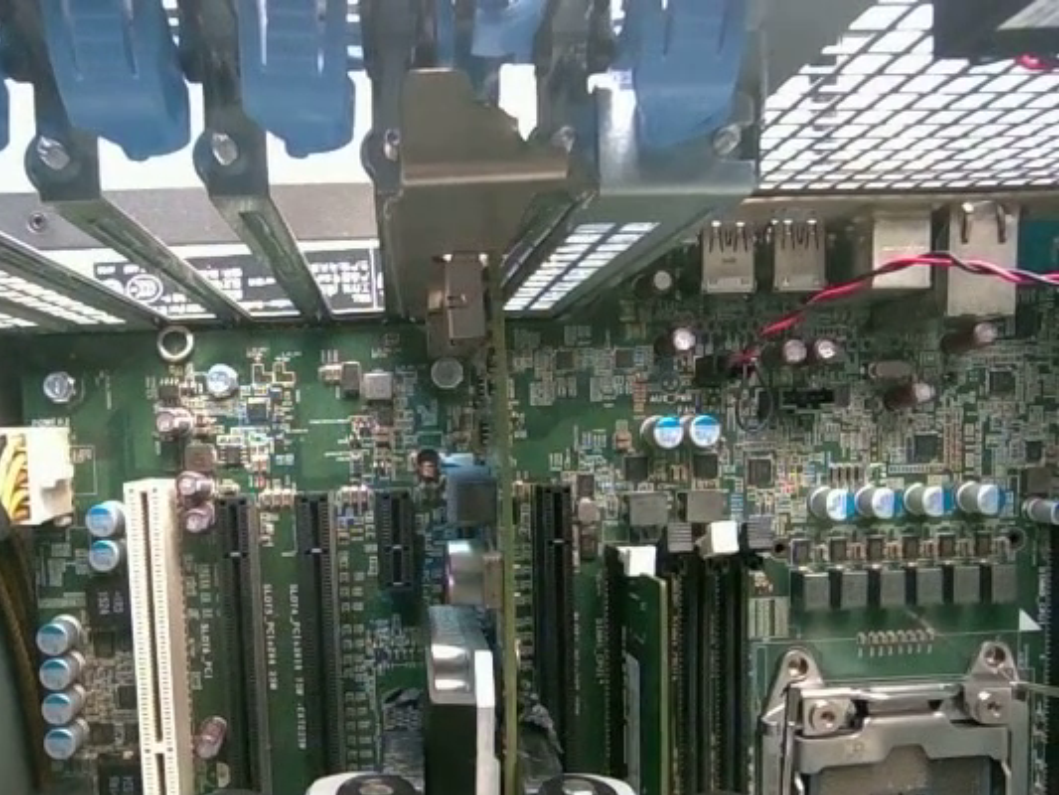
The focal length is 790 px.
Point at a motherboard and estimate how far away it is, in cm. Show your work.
Pixel: (779, 561)
Endpoints: (77, 510), (1040, 603)
Size in the image = √((1040 - 77)² + (603 - 510)²) = 967 px
Physical size ≈ 26.3 cm
Depth = focal length × physical size / size in the image = 790 × 26.3 / 967 = 21.5 cm
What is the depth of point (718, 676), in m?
0.21
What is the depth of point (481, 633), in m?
0.15
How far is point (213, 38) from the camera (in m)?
0.09
